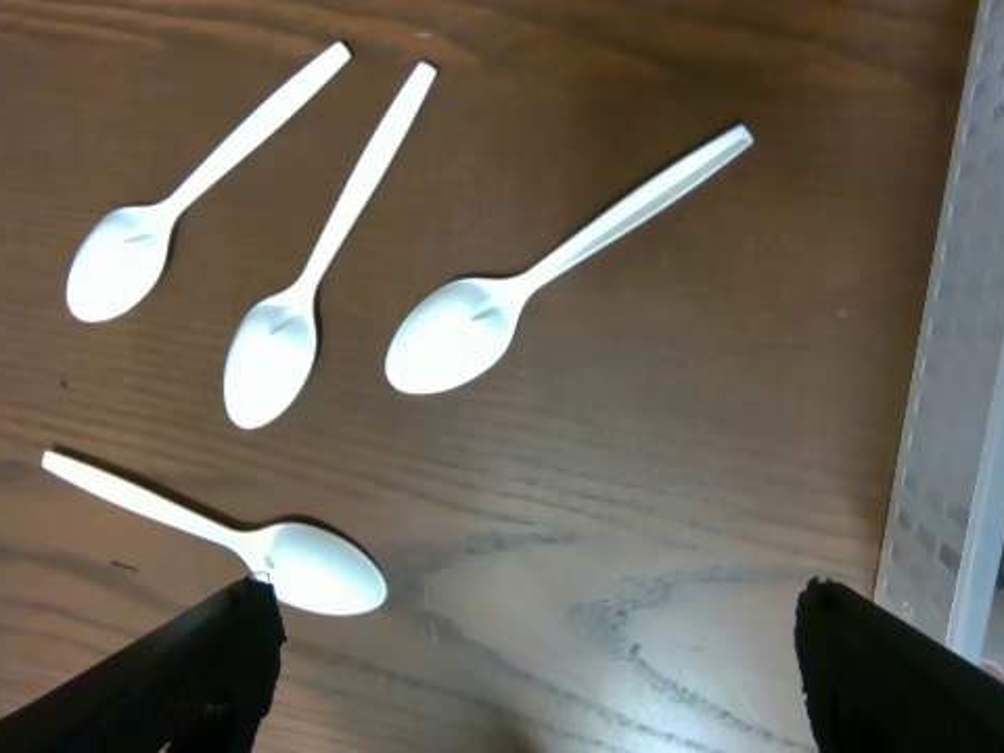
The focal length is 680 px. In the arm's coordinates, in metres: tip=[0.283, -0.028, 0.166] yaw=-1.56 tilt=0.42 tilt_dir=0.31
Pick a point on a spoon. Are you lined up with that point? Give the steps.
Spoon: pixel (452, 337)
Where the gripper would land: (587, 436)
Error right in the picture ≈ -0.054 m
Error up in the picture ≈ 0.039 m
Picture right, in the arm's axes = (cos(yaw), sin(yaw)) = (cos(-1.56), sin(-1.56)) = (0.011, -1.000)
Picture up, in the arm's axes = (-sin(yaw), cos(yaw)) = (1.000, 0.011)
Move = error right · picture right + error up · picture up = -0.054 · (0.011, -1.000) + 0.039 · (1.000, 0.011) = (0.038, 0.054) m
Goal = tip + move = (0.283, -0.028) + (0.038, 0.054) = (0.321, 0.026) m
Distance to move = √(0.038² + 0.054²) = 0.066 m
Lined up (within 0.02 m)? 0.066 ≥ 0.02, so no
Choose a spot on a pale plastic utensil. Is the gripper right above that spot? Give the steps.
Pale plastic utensil: pixel (308, 561)
Where the gripper would land: (587, 436)
Error right in the picture ≈ -0.119 m
Error up in the picture ≈ -0.058 m
Picture right, in the arm's axes = (cos(yaw), sin(yaw)) = (cos(-1.56), sin(-1.56)) = (0.011, -1.000)
Picture up, in the arm's axes = (-sin(yaw), cos(yaw)) = (1.000, 0.011)
Move = error right · picture right + error up · picture up = -0.119 · (0.011, -1.000) + (-0.058) · (1.000, 0.011) = (-0.059, 0.118) m
Goal = tip + move = (0.283, -0.028) + (-0.059, 0.118) = (0.224, 0.090) m
Distance to move = √((-0.059)² + 0.118²) = 0.132 m
Lined up (within 0.02 m)? 0.132 ≥ 0.02, so no
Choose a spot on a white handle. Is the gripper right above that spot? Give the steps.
White handle: pixel (312, 76)
Where the gripper would land: (587, 436)
Error right in the picture ≈ -0.112 m
Error up in the picture ≈ 0.144 m
Picture right, in the arm's axes = (cos(yaw), sin(yaw)) = (cos(-1.56), sin(-1.56)) = (0.011, -1.000)
Picture up, in the arm's axes = (-sin(yaw), cos(yaw)) = (1.000, 0.011)
Move = error right · picture right + error up · picture up = -0.112 · (0.011, -1.000) + 0.144 · (1.000, 0.011) = (0.143, 0.114) m
Goal = tip + move = (0.283, -0.028) + (0.143, 0.114) = (0.426, 0.086) m
Distance to move = √(0.143² + 0.114²) = 0.183 m
Lined up (within 0.02 m)? 0.183 ≥ 0.02, so no
